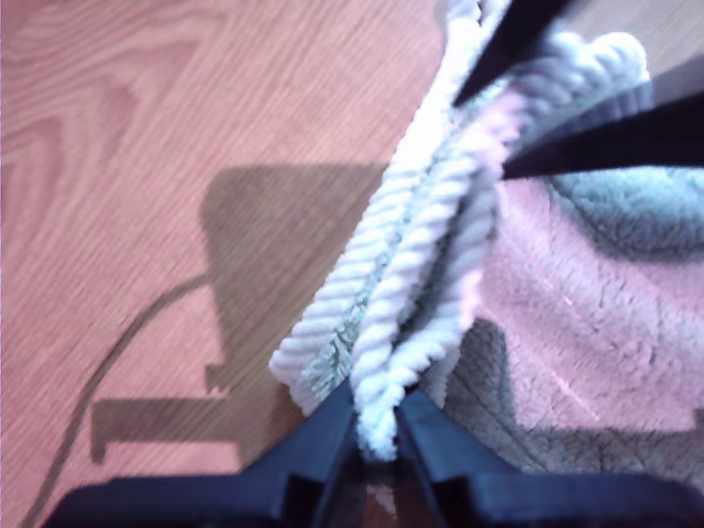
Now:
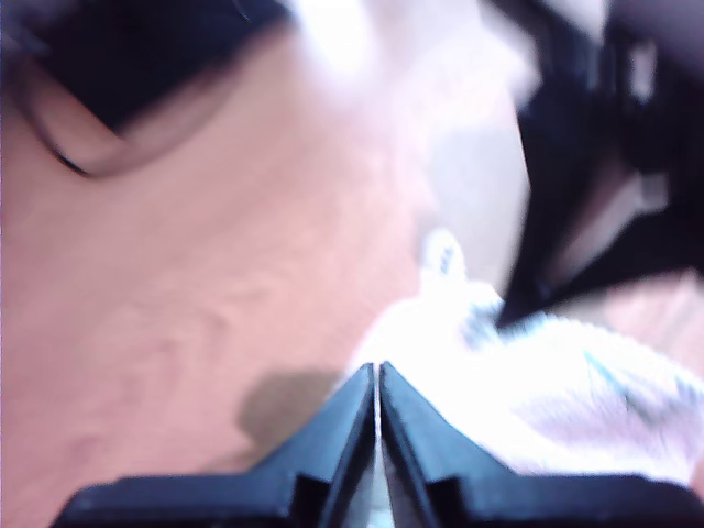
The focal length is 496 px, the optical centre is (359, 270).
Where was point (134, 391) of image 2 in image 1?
[5, 193]
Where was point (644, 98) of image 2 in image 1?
out of view
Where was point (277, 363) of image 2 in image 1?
[211, 159]
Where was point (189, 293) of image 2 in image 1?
[72, 44]
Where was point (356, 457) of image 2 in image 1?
on the gripper
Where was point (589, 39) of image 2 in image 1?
out of view
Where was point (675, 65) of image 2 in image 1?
out of view
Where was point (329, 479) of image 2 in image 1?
on the gripper
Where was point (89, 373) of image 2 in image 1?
out of view
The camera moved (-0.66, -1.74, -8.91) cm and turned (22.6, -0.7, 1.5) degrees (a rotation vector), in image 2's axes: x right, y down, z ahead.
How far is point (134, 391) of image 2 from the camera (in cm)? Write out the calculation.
Match in image 1: (5, 193)
Lens distortion: small
Corrected for the turn = (5, 193) rotated by (-22.6, 0.7, -1.5) degrees = (7, 401)
Shift in x = 7 − 134 = -127 px
Pixels from centre = 7 − 359 = -352 px
Depth = (focal length × move right − pixels from centre × move ahead) / shift = (496 × (-0.66) − (-352) × (-8.91)) / (-127) = (-327.36 − 3136.32) / (-127) = -3463.68 / (-127) = 27.3 cm
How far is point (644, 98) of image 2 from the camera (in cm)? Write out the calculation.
Match in image 1: out of view, so can't triangulate
Depth by eye ≈ 12.8 cm
